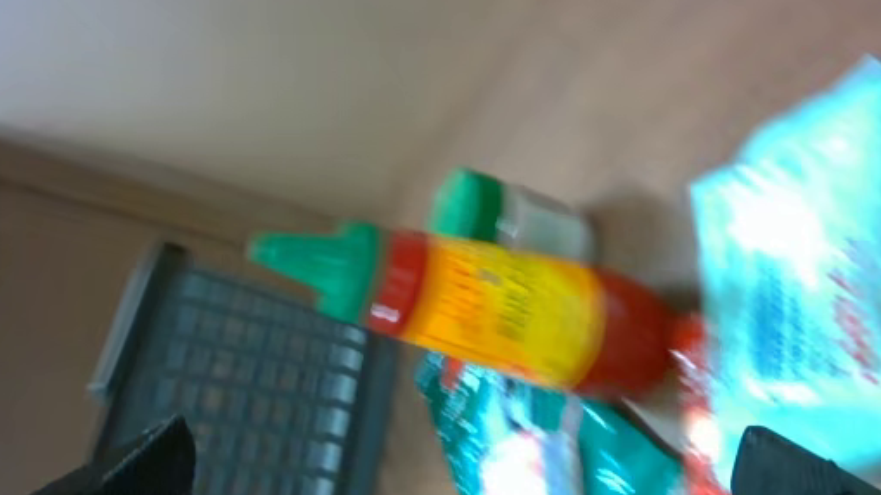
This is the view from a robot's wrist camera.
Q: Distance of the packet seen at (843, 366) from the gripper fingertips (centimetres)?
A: 11.4
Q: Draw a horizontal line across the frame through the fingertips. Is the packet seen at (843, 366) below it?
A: no
